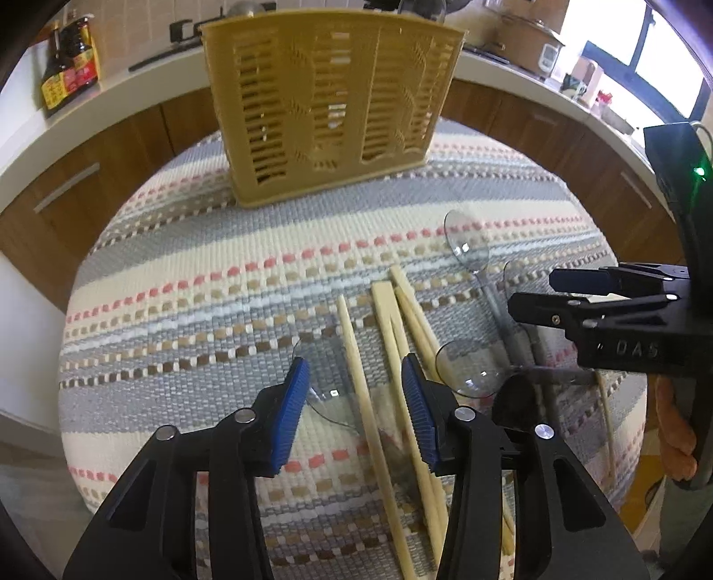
Input: Which one is farther, camera-wise: the point at (361,221) or the yellow slotted utensil basket located at (329,102)? Answer in a sentence.
Output: As for the point at (361,221) and the yellow slotted utensil basket located at (329,102), the farther away is the point at (361,221).
Input: Depth difference? the striped woven mat located at (179,277) vs. the point at (188,406). Answer in a sentence.
Output: Relative to the camera, the striped woven mat located at (179,277) is deeper than the point at (188,406) by 3.7 cm.
Input: Is the gap between the camera and the point at (287,171) smaller than 7.7 cm? Reply YES or NO.
Output: NO
Input: Which is closer to the camera if you compare the point at (583,311) and the point at (342,333)? Answer in a sentence.
Output: Out of the point at (583,311) and the point at (342,333), closest to the camera is the point at (583,311).
Input: Tell me the distance between the striped woven mat located at (179,277) and the point at (361,221). Answer in a sentence.
Output: The actual distance between the striped woven mat located at (179,277) and the point at (361,221) is close to 13.9 cm.
Input: Work out how far the point at (258,432) is from the camera's viewpoint. Answer in a sentence.
Output: The z-distance from the camera to the point at (258,432) is 7.3 cm.
Input: If I'm looking through this camera, how far away is the point at (293,331)? Answer in a sentence.
Output: The camera sees the point at (293,331) at a depth of 15.5 cm.
